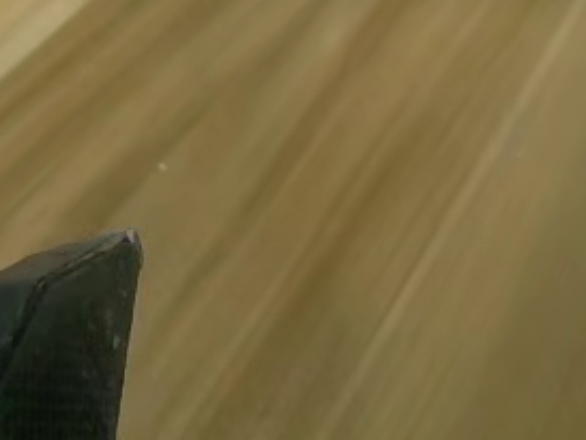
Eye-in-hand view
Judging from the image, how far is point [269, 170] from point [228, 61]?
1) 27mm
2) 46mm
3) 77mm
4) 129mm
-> 2)
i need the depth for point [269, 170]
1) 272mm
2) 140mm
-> 1)
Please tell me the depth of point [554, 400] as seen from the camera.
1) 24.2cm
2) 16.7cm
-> 1)
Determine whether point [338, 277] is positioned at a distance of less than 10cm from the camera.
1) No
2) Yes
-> 1)
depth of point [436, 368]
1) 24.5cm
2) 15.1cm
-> 1)
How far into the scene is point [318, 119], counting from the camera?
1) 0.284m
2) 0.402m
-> 1)
